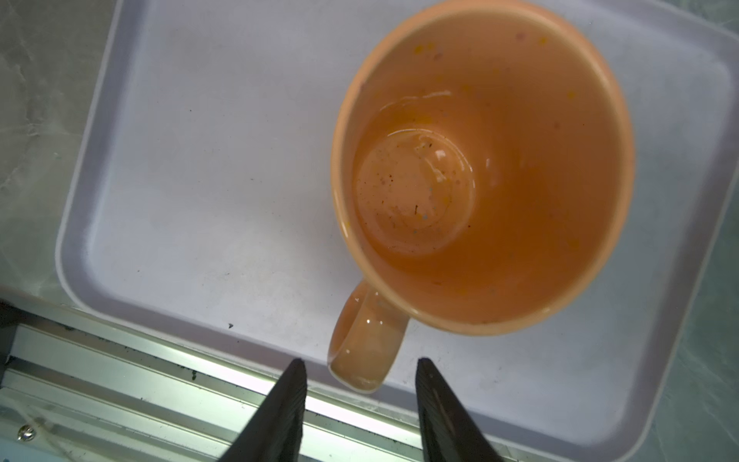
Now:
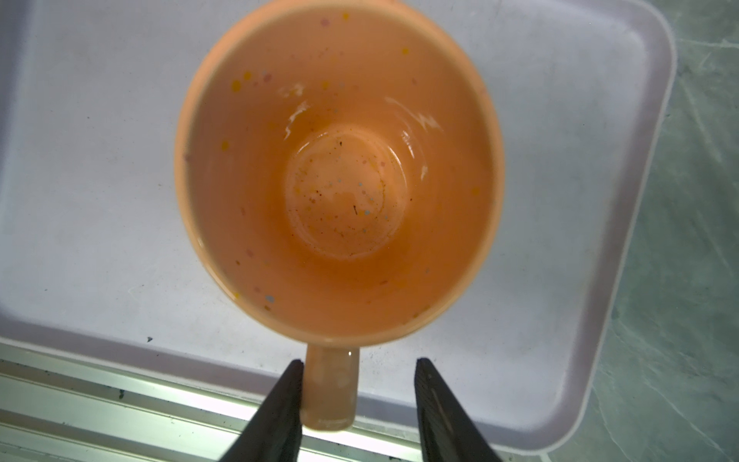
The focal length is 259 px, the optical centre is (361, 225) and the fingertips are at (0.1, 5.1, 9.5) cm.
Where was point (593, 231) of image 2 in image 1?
[665, 256]
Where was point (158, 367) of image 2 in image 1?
[238, 353]
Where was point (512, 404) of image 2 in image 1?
[571, 418]
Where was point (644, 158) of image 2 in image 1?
[724, 189]
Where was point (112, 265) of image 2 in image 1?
[202, 252]
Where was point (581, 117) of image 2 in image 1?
[661, 142]
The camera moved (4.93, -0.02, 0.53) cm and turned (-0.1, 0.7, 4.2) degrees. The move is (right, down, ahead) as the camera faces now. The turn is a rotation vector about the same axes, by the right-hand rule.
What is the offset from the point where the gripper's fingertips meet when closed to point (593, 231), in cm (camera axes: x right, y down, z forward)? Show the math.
Match in image 1: (665, 256)
Lens distortion: small
Without the rotation = (665, 256) rotated by (0.1, -0.7, -4.2) degrees = (659, 233)
Parallax in x = 659 − 593 = 66 px
Pixels from centre = 659 − 361 = 298 px
Depth = (focal length × move right − pixels from centre × move ahead) ÷ parallax = (259 × 4.93 − 298 × 0.53) ÷ 66 = (1276.87 − 157.94) ÷ 66 = 1118.93 ÷ 66 = 17.0 cm
Right of the camera = (x − centre x) × depth ÷ focal length = (593 − 361) × 17.0 ÷ 259 = 15.2 cm
Down from the camera = (y − centre y) × depth ÷ focal length = (231 − 225) × 17.0 ÷ 259 = 0.4 cm
Offset = (right, down, depth) − fingertips = (15.2, 0.4, 17.0) − (0.1, 5.1, 9.5) = (15.1, -4.7, 7.5) cm
Would closing now pinch that exact spot? no
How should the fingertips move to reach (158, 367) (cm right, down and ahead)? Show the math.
Match in image 1: (238, 353)
Lens distortion: small
Without the rotation = (238, 353) rotated by (0.1, -0.7, -4.2) degrees = (244, 362)
Parallax in x = 244 − 158 = 86 px
Pixels from centre = 244 − 361 = -117 px
Depth = (focal length × move right − pixels from centre × move ahead) ÷ parallax = (259 × 4.93 − (-117) × 0.53) ÷ 86 = (1276.87 − (-62.01)) ÷ 86 = 1338.88 ÷ 86 = 15.6 cm
Right of the camera ≈ -12.2 cm
Down from the camera ≈ 8.0 cm
Offset = (right, down, depth) − fingertips = (-12.2, 8.0, 15.6) − (0.1, 5.1, 9.5) = (-12.3, 2.9, 6.1) cm
Would closing now pinch that exact spot? no
